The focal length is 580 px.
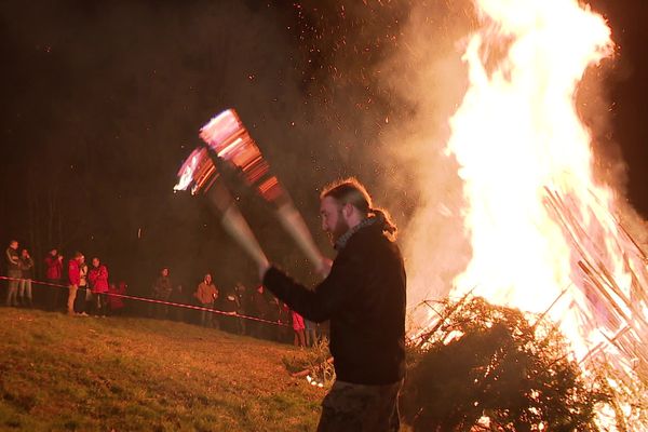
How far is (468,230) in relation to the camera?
919cm

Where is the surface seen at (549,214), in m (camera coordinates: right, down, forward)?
(3.15, -0.02, 8.12)

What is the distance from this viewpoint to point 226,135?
16.5ft

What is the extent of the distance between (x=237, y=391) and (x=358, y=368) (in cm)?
503

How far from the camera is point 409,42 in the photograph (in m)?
11.9

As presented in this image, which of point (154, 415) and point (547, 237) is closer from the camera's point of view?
point (154, 415)

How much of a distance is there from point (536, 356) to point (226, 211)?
3.44 m

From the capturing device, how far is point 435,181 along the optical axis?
471 inches

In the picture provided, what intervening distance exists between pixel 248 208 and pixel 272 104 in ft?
15.7

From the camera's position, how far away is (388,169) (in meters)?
18.7

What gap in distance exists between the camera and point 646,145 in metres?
18.5

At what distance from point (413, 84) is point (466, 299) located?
744 centimetres

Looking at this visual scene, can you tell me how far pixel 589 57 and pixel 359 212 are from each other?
7201mm

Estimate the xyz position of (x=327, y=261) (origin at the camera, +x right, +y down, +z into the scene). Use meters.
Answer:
(0.03, 0.40, 5.04)

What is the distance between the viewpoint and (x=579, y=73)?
884cm

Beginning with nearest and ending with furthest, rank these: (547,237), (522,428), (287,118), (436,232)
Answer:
(522,428) < (547,237) < (436,232) < (287,118)

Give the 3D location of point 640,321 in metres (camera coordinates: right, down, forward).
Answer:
(3.79, 1.26, 6.96)

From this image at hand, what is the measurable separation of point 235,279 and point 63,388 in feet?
65.3

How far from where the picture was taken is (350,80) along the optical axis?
17.0 metres

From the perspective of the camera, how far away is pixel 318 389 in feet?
28.4

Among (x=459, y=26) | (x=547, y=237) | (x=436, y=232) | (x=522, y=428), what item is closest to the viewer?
(x=522, y=428)

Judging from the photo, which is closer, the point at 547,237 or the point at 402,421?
the point at 402,421

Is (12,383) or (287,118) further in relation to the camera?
(287,118)
